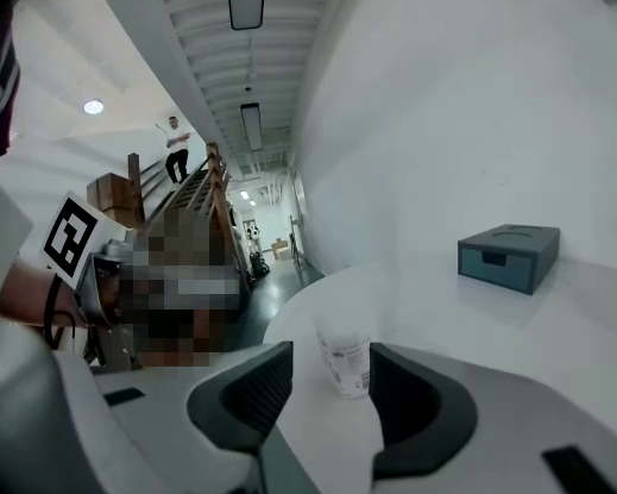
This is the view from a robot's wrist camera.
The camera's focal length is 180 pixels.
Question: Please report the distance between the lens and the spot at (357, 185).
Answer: 114.6 cm

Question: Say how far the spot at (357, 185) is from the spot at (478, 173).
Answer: 81.6 cm

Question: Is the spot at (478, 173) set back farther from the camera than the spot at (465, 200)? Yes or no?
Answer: No

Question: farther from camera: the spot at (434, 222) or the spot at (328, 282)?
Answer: The spot at (434, 222)

